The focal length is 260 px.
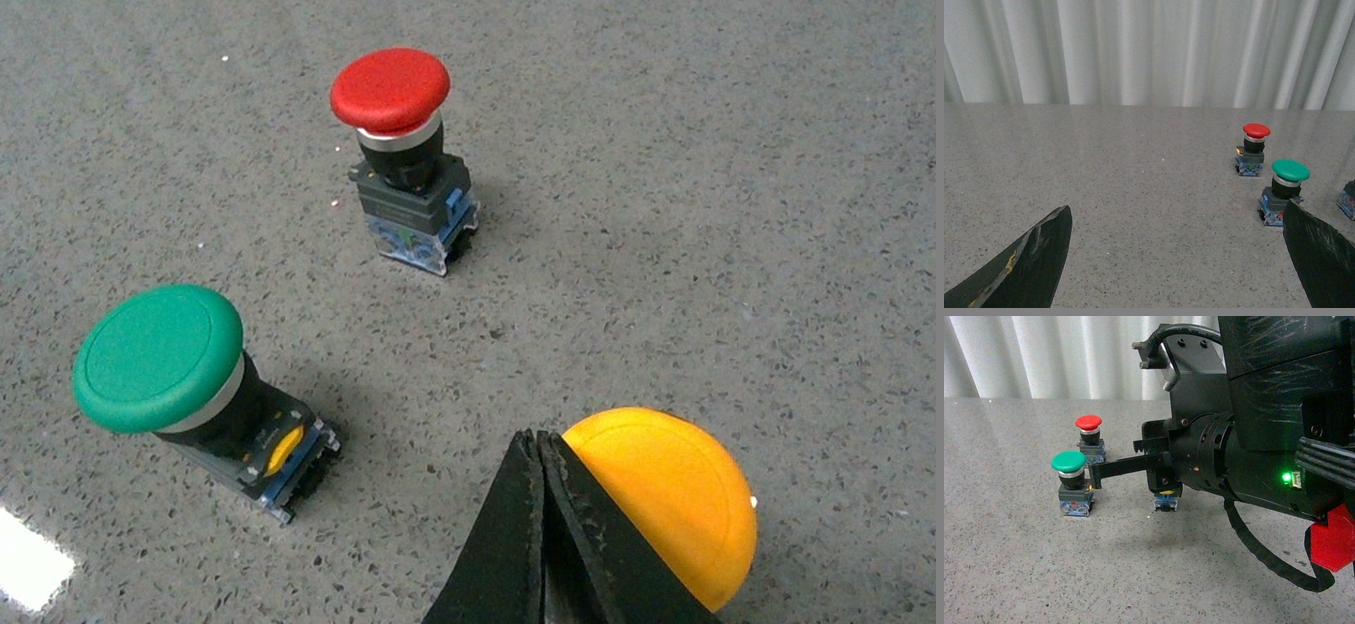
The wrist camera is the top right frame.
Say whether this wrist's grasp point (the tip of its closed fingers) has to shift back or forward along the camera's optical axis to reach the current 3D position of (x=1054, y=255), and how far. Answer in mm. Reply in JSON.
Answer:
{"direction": "back", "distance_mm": 18}

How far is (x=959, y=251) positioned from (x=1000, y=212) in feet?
0.207

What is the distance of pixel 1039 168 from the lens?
1.337 feet

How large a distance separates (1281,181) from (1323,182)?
162mm

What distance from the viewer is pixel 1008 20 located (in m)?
0.588

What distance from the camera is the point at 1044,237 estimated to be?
0.253 feet

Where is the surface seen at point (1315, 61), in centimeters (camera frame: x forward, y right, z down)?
(64.7, 42.4, -24.5)

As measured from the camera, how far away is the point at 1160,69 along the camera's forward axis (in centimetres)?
66.2

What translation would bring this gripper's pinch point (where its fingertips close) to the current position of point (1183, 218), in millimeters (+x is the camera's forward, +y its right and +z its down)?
(212, 32, 57)

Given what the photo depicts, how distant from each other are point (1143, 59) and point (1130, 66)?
3.7 cm

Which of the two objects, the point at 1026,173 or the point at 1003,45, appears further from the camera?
the point at 1003,45

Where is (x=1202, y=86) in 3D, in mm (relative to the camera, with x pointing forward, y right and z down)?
(670, 139, -187)

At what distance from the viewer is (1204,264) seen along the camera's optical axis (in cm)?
25.6

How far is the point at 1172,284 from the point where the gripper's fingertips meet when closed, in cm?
16.8

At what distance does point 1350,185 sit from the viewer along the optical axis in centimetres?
32.6

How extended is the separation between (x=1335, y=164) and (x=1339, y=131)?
0.581 ft

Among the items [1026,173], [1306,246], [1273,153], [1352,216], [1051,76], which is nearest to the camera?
[1306,246]

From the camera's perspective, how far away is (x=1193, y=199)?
346 millimetres

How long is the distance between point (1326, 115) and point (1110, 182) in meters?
0.605

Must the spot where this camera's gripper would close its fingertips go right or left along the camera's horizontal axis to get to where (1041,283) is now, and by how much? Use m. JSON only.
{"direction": "left", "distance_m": 0.043}

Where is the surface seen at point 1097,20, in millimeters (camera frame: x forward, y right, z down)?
(621, -125, -334)

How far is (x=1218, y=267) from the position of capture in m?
0.254

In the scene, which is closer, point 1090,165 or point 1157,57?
point 1090,165

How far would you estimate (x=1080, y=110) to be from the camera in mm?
656

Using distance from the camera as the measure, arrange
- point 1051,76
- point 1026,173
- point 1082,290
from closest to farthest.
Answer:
1. point 1082,290
2. point 1026,173
3. point 1051,76

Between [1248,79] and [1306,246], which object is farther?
[1248,79]

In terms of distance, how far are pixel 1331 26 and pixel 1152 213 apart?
25.03 inches
